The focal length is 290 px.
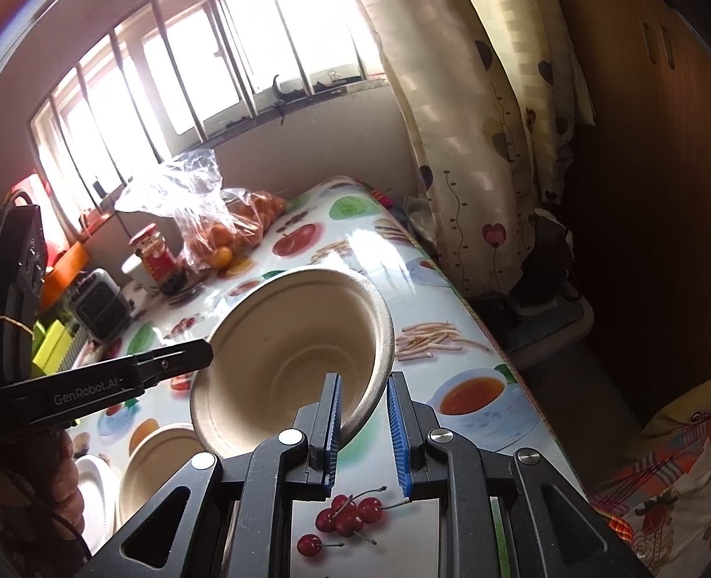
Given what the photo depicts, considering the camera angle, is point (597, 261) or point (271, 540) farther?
point (597, 261)

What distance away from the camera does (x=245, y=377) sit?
176 millimetres

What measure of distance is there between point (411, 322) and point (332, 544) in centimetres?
19.6

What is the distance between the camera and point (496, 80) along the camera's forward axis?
0.320 meters

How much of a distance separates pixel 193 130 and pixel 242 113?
0.510 feet

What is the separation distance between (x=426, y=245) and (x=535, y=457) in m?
0.554

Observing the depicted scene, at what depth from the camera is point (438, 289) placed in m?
0.279

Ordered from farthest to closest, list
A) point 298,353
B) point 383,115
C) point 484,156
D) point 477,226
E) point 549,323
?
point 383,115 → point 549,323 → point 477,226 → point 484,156 → point 298,353

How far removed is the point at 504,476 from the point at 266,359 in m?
0.166

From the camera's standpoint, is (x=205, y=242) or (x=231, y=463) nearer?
(x=231, y=463)

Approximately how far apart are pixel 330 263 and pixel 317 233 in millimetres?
98

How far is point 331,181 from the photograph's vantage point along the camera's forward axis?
61.6 centimetres

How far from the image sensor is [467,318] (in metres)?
0.243

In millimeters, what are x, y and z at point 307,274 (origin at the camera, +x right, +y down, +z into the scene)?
(-31, -10, 186)

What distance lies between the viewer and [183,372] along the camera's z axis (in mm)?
144

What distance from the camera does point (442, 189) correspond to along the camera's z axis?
17.50 inches

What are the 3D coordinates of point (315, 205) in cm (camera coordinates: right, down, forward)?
(-7.7, -16.4, 54.1)

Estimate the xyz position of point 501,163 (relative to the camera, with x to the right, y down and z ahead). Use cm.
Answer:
(22.0, -19.4, 36.9)

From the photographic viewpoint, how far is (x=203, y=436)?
0.393 ft

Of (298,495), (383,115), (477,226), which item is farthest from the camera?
(383,115)

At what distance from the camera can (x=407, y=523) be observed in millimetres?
133

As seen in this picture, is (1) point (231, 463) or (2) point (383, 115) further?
(2) point (383, 115)

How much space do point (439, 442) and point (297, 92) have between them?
2.476 ft
